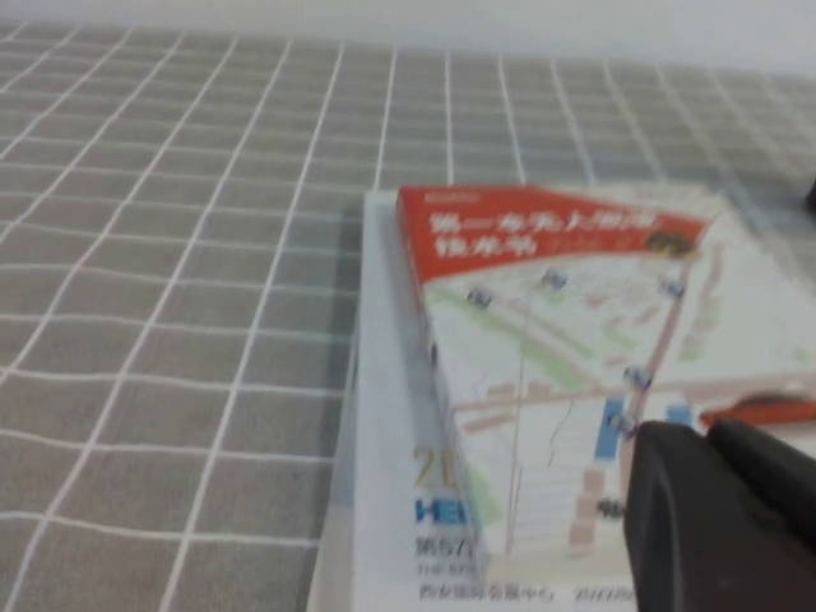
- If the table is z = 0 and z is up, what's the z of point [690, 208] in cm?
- approx. 4.0 cm
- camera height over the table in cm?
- approx. 23.5 cm
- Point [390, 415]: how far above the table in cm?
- approx. 1.8 cm
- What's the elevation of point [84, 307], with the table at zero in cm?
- approx. 0.0 cm
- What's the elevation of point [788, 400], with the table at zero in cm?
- approx. 4.1 cm
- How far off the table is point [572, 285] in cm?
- approx. 4.0 cm
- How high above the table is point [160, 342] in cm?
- approx. 0.0 cm
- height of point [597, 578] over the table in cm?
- approx. 2.2 cm
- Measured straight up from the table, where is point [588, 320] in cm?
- approx. 4.0 cm
